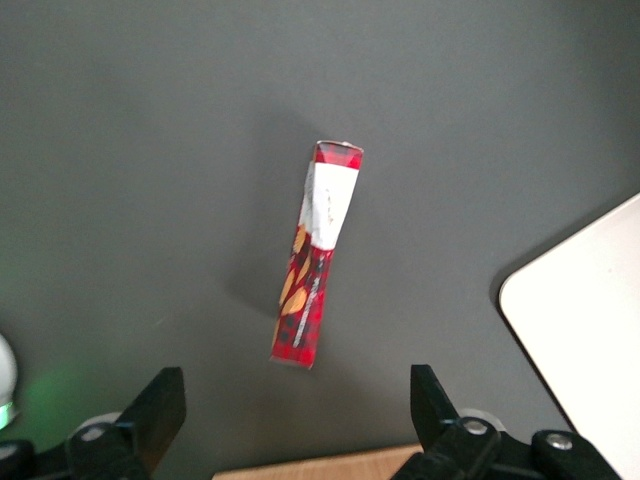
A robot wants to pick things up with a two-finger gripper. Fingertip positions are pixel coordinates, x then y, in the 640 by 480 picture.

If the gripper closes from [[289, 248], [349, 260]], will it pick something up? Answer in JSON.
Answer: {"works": true}

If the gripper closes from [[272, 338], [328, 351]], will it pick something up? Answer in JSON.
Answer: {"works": false, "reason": "off_balance"}

